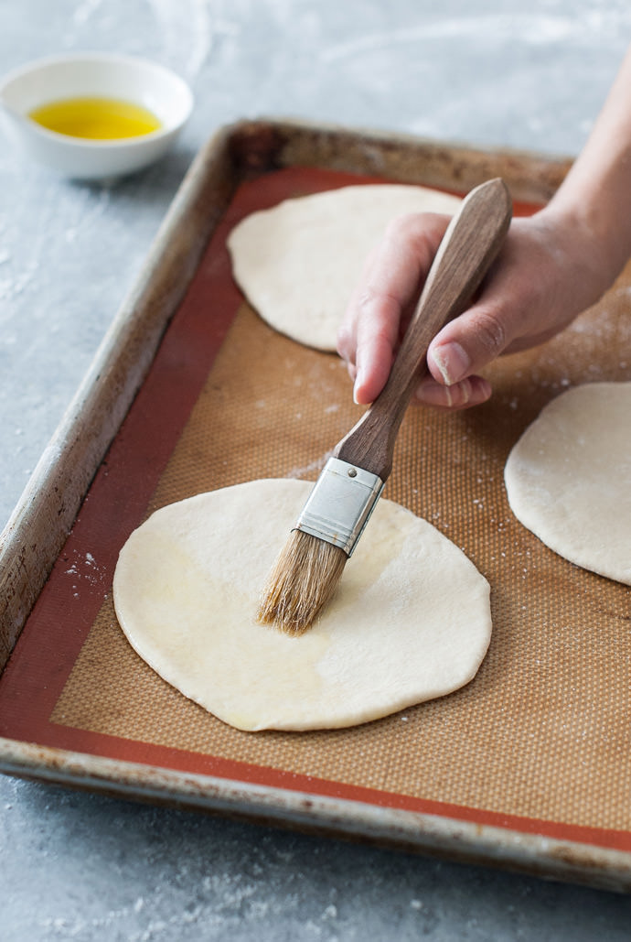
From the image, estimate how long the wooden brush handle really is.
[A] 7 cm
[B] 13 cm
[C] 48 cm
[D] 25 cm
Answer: [B] 13 cm
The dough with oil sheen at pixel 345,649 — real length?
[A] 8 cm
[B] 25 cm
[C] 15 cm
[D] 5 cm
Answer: [C] 15 cm
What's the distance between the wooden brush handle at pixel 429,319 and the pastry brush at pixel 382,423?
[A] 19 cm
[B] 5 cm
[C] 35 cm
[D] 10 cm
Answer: [B] 5 cm
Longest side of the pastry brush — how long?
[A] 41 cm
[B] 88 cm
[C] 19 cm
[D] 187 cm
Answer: [C] 19 cm
